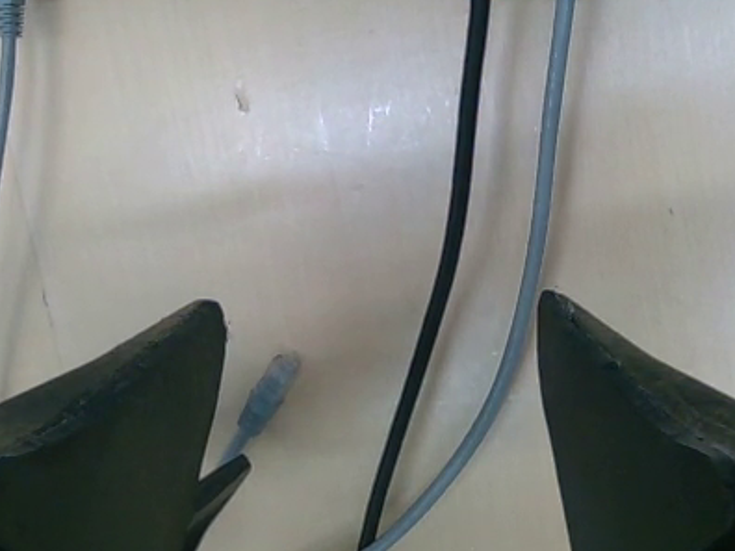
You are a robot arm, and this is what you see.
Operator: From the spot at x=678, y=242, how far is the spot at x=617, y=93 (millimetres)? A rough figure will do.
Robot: Approximately 58 mm.
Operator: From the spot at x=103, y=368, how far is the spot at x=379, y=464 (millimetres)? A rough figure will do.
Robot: Approximately 228 mm.
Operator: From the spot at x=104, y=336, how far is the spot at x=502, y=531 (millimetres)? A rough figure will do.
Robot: Approximately 211 mm.
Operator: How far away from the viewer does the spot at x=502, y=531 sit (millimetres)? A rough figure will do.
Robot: 311 mm.
